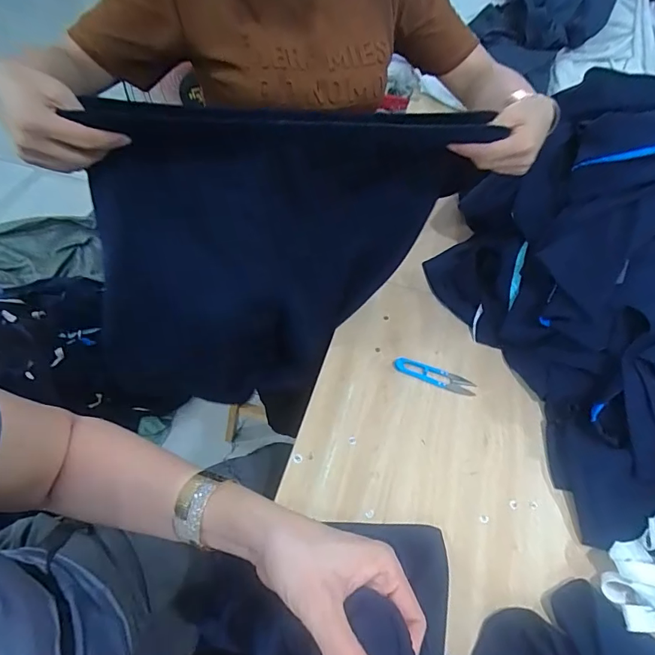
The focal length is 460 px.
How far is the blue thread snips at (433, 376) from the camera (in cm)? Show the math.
Edges: (393, 361), (475, 392)
Real size ≈ 13.0 cm
Size in pixels = √((475 − 393)² + (392 − 361)²) = 88 px
Depth = focal length × real size ÷ size in pixels = 460 × 13.0 ÷ 88 = 68.0 cm
